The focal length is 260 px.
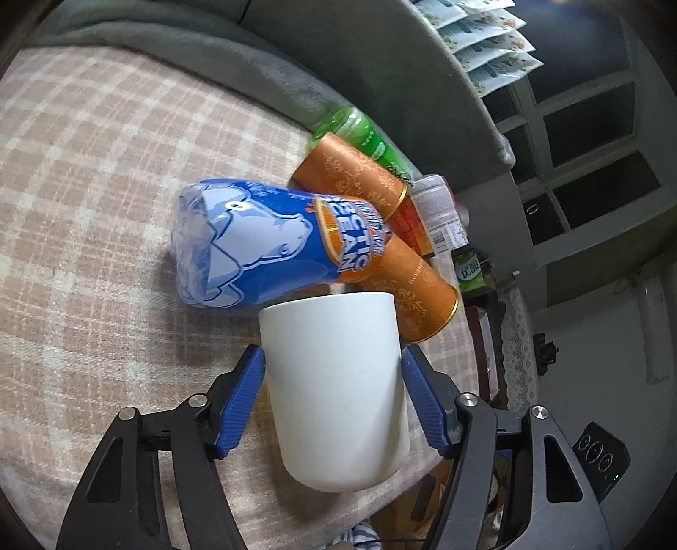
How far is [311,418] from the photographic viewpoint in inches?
3.77

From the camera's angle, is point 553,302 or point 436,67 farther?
point 553,302

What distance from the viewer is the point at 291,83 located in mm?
206

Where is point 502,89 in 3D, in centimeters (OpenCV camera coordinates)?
(83.7, -95.2, 81.3)

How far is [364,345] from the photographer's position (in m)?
0.102

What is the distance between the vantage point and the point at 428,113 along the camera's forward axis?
0.956 ft

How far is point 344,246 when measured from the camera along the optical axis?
0.144m

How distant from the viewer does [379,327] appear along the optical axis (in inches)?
4.25

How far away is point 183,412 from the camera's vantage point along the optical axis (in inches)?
2.60

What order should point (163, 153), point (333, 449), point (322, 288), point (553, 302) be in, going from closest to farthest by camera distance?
point (333, 449)
point (163, 153)
point (322, 288)
point (553, 302)

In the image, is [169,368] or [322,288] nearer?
[169,368]

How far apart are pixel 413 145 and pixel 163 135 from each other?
34.3cm

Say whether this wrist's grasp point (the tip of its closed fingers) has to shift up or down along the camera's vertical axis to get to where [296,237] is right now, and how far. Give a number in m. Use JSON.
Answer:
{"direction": "up", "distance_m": 0.055}

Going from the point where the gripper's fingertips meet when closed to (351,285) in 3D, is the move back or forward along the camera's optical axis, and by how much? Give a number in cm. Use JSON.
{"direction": "forward", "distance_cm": 9.8}

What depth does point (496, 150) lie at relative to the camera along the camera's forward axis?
1.132ft

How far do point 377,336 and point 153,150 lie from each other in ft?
0.599

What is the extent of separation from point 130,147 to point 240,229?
12.4 cm

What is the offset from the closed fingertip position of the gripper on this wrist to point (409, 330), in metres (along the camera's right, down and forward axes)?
(0.065, 0.008, 0.084)

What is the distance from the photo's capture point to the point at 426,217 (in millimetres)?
287

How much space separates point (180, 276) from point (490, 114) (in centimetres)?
154.0

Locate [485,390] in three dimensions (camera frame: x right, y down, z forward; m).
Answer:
(0.442, 0.319, 0.616)

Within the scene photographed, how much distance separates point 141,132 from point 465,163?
461 millimetres

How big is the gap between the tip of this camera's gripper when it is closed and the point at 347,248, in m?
0.056

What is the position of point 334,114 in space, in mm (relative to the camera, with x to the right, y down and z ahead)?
(0, -181, 240)

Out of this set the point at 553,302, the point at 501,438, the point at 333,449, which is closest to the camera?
the point at 501,438

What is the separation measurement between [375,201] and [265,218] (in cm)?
12.3
